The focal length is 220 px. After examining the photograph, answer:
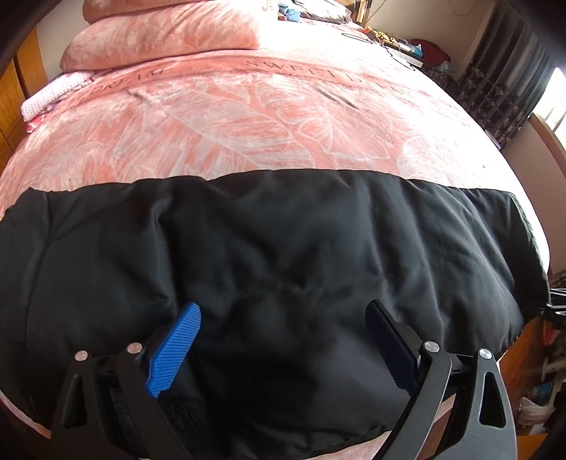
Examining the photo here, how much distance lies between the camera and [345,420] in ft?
0.297

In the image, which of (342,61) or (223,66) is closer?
(223,66)

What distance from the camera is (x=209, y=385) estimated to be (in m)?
0.102

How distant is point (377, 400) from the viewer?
98 mm

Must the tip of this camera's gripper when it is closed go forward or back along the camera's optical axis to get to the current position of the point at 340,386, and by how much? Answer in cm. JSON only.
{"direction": "back", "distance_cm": 2.7}

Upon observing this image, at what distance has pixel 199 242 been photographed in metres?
0.133

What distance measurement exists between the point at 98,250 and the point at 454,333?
0.954 feet

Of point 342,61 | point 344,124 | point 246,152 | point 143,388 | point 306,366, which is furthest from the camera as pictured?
point 342,61

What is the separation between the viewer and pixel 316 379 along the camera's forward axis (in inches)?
4.13

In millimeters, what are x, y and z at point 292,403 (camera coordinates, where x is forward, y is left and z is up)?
(97, -5, -93)

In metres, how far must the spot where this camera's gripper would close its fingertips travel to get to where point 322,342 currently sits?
0.038

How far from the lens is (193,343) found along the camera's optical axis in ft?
0.359

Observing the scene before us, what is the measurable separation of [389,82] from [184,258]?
59.3 cm

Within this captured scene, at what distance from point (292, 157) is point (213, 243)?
124 mm

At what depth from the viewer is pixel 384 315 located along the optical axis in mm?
94

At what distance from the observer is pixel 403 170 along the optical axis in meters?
0.230

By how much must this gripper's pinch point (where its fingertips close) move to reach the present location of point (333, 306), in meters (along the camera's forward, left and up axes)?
(0.001, -0.033, -0.008)

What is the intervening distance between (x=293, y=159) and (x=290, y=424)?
0.218 meters

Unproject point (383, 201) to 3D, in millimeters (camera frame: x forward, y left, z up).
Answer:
(166, -85, 33)

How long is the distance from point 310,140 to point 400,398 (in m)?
0.255

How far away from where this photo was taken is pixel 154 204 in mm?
137

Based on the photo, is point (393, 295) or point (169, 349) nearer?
point (169, 349)

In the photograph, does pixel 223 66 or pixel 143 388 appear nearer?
pixel 143 388

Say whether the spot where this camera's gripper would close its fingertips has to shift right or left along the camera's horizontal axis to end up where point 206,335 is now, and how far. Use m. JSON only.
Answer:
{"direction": "left", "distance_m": 0.045}

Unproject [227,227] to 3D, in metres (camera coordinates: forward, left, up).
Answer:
(0.139, 0.036, 0.008)

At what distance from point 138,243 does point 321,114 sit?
0.263 m

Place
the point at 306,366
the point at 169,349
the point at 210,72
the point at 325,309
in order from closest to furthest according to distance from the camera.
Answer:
1. the point at 169,349
2. the point at 306,366
3. the point at 325,309
4. the point at 210,72
